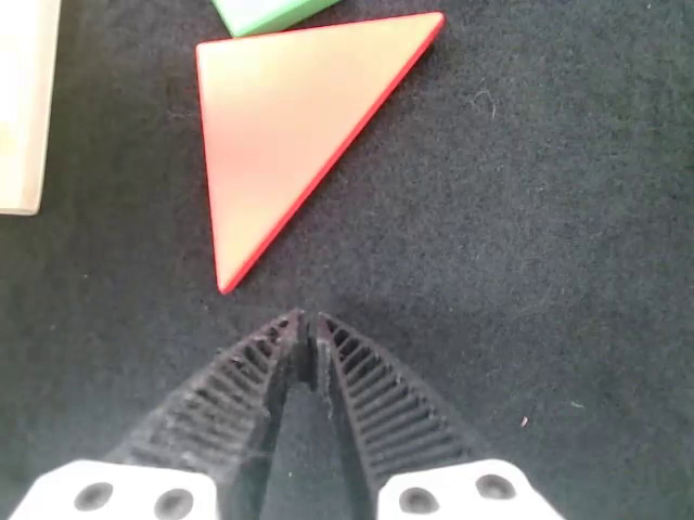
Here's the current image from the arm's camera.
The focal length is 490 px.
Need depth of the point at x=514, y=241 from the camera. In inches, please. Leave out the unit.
5.4
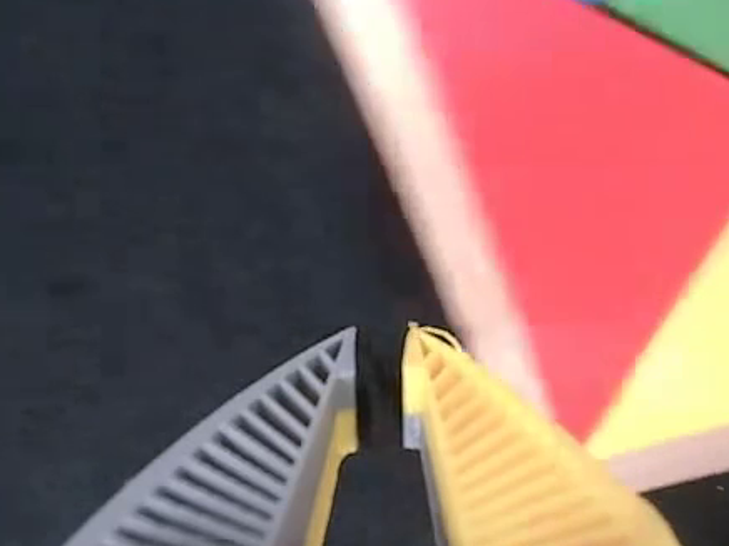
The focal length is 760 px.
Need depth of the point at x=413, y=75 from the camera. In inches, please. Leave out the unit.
4.6
